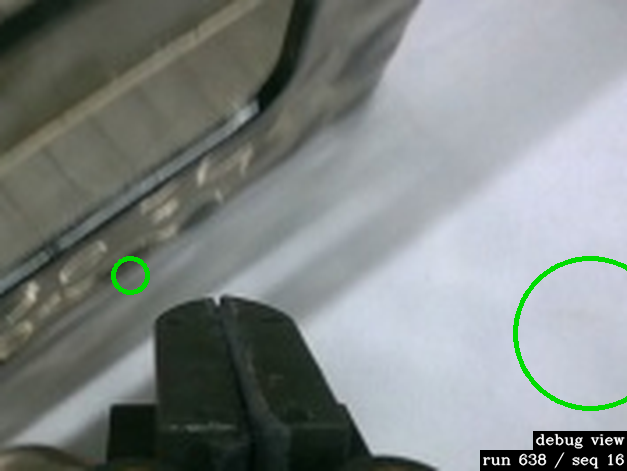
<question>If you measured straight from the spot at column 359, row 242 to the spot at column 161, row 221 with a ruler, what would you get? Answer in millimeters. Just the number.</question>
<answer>38</answer>
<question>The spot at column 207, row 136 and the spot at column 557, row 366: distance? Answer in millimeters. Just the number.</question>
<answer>72</answer>
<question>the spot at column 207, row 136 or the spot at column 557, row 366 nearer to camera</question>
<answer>spot at column 207, row 136</answer>
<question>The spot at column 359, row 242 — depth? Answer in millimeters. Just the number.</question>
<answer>140</answer>
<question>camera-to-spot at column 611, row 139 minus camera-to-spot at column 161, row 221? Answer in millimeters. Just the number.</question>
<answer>38</answer>
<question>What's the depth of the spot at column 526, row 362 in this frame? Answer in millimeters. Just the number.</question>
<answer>136</answer>
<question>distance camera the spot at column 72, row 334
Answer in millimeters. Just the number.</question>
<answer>124</answer>
